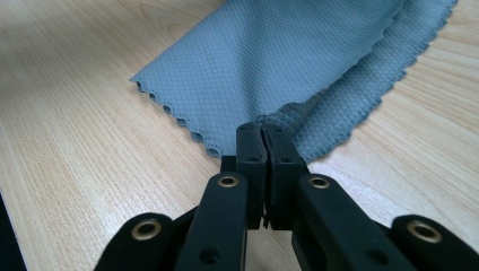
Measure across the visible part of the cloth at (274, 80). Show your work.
True span ≈ 15.2 cm
Endpoints: (132, 80), (395, 80)
Span in pixels = 395 − 132 = 263 px
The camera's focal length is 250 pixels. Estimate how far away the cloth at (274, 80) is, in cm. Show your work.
Depth = focal length × true span / span in pixels = 250 × 15.2 / 263 = 14.4 cm
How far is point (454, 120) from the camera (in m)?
0.118
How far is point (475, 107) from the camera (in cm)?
12.0
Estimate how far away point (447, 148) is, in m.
0.110
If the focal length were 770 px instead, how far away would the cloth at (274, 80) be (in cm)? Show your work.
Depth = focal length × true span / span in pixels = 770 × 15.2 / 263 = 44.5 cm
